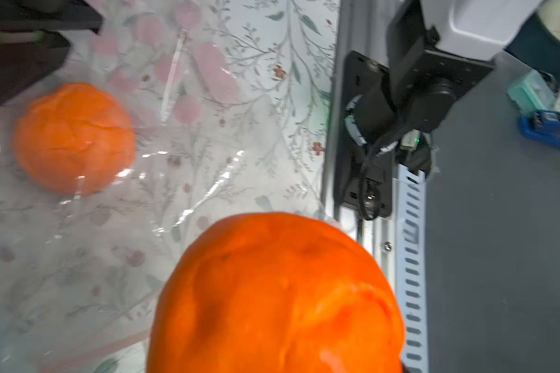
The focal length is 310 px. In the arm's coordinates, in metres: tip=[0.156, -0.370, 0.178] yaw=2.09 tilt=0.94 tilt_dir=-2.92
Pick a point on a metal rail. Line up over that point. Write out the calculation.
Metal rail: pixel (412, 241)
Where the gripper would land: (279, 357)
Error right in the image ≈ 0.227 m
Error up in the image ≈ 0.089 m
Image right, in the arm's axes = (cos(yaw), sin(yaw)) = (cos(2.09), sin(2.09)) = (-0.496, 0.868)
Image up, in the arm's axes = (-sin(yaw), cos(yaw)) = (-0.868, -0.496)
Move = error right · image right + error up · image up = 0.227 · (-0.496, 0.868) + 0.089 · (-0.868, -0.496) = (-0.190, 0.153) m
New position = tip + move = (0.156, -0.370) + (-0.190, 0.153) = (-0.034, -0.217) m
Distance to move = √((-0.190)² + 0.153²) = 0.244 m
Lined up already (within 0.02 m)? 0.244 ≥ 0.02, so no
